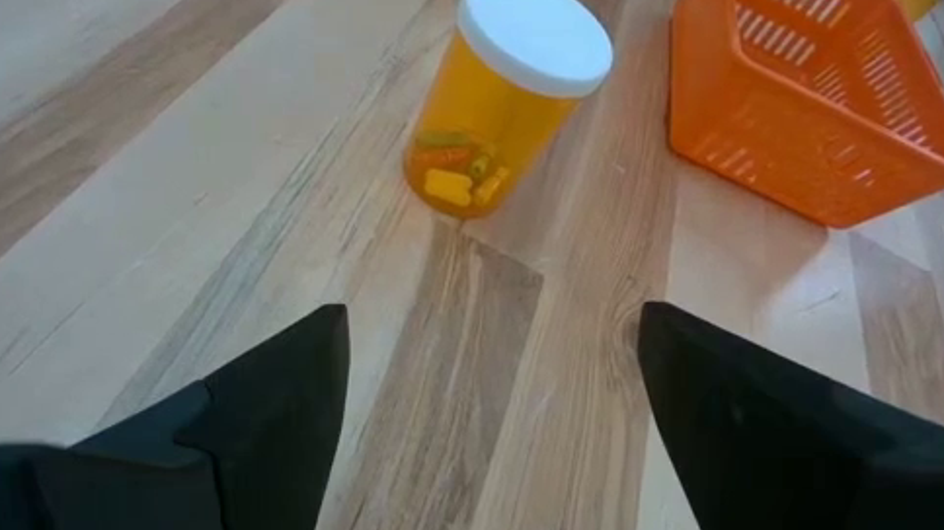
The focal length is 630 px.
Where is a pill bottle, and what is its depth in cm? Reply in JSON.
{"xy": [527, 61], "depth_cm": 16.1}
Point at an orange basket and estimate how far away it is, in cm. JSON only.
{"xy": [810, 106], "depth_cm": 23.3}
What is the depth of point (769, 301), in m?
0.243
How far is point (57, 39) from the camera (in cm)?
19.7
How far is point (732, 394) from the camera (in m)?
0.077
